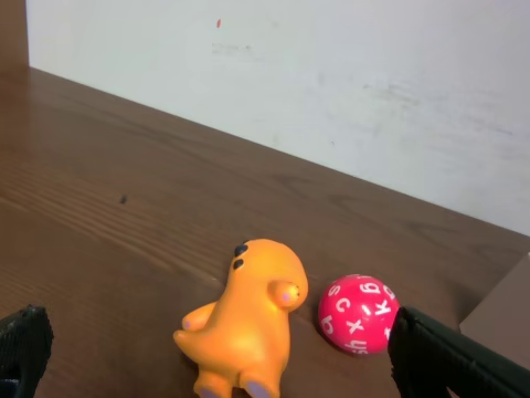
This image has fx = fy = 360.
As a shutter curtain closes across the frame starting from the right, which is hidden last, the orange toy or the ball?
the orange toy

Which of the image's two halves, right or left, should you print if you want the ball in the print?
right

